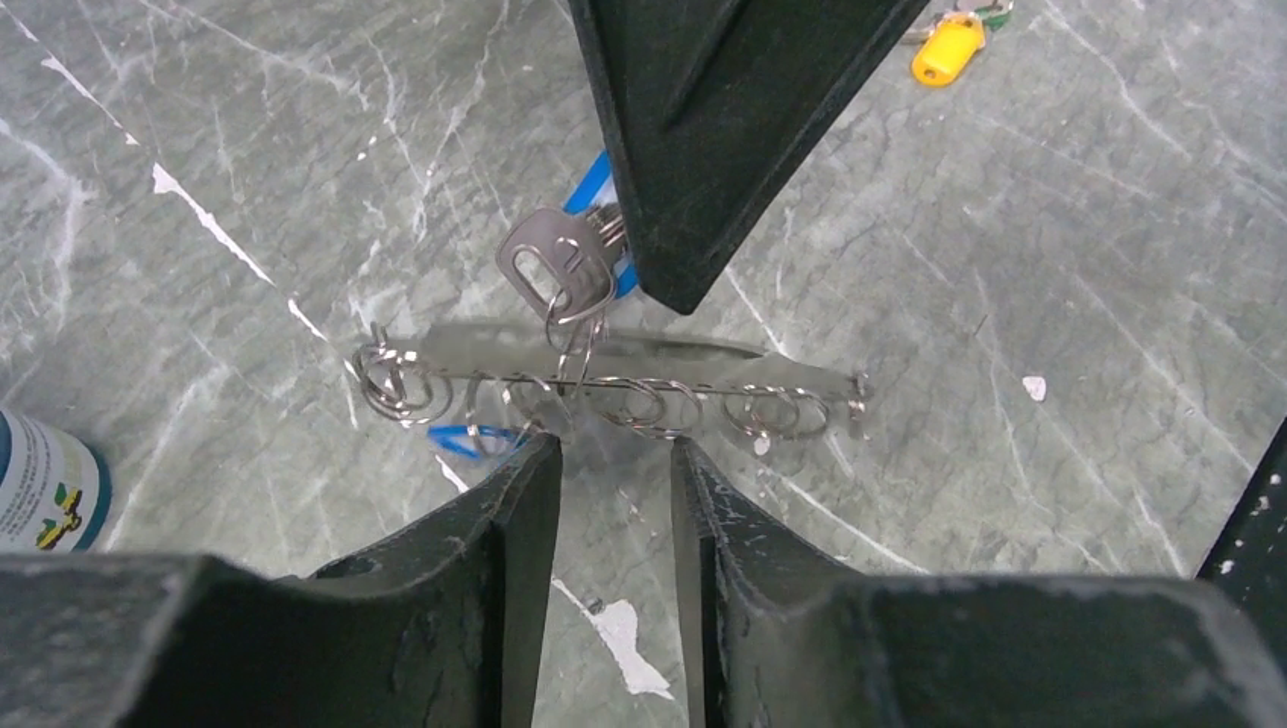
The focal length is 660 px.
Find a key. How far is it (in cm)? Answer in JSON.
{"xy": [551, 238], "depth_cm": 13.6}
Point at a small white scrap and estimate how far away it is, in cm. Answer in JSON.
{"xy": [1034, 382], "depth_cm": 24.5}
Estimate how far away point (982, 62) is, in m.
0.32
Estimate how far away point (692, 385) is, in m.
0.25
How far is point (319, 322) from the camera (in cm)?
26.5
